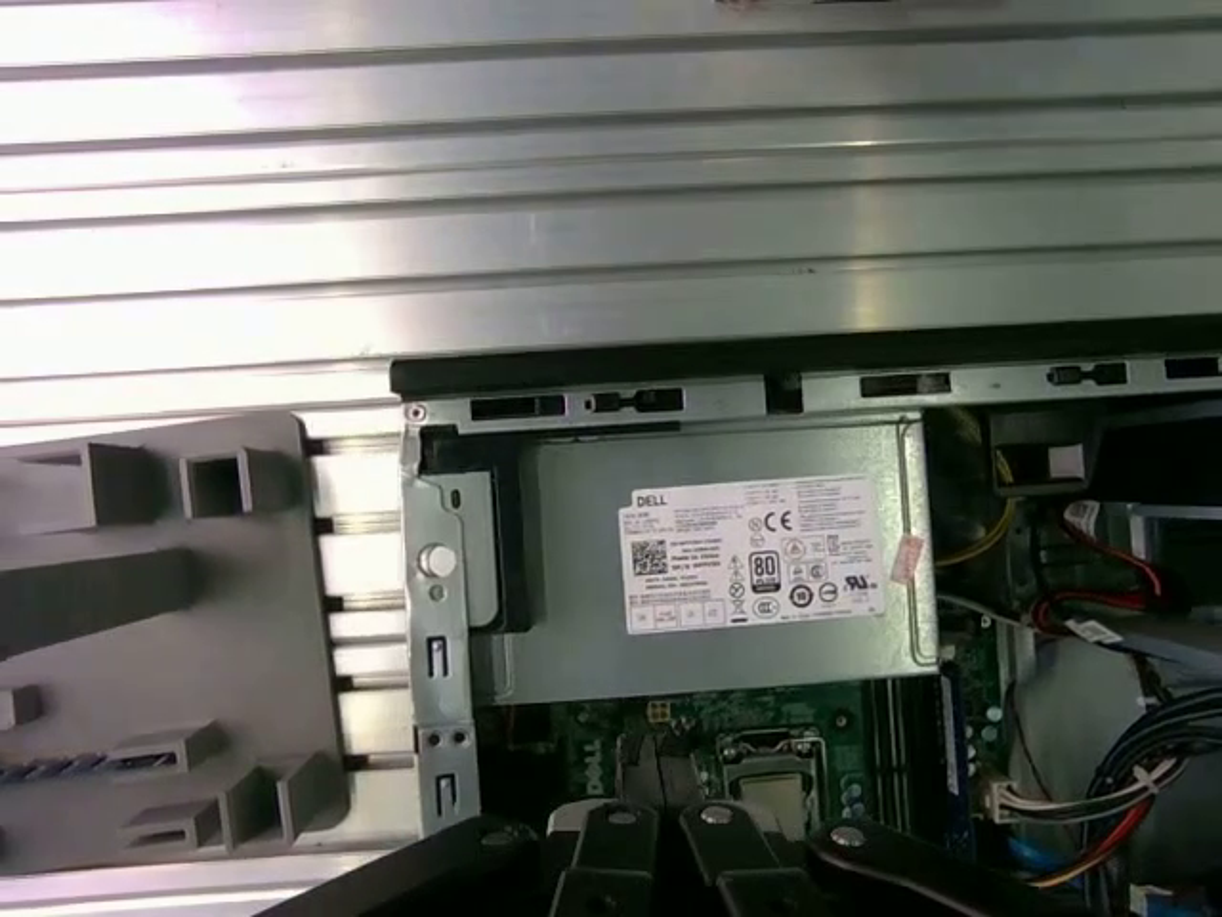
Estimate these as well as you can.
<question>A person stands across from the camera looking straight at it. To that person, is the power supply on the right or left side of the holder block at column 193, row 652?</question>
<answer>Left</answer>
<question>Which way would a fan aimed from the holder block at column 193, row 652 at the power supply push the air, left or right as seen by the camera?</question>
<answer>Right</answer>
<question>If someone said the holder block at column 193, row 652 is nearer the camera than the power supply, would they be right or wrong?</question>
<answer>Wrong</answer>
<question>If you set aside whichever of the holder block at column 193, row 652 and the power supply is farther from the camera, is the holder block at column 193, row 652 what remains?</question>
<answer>No</answer>
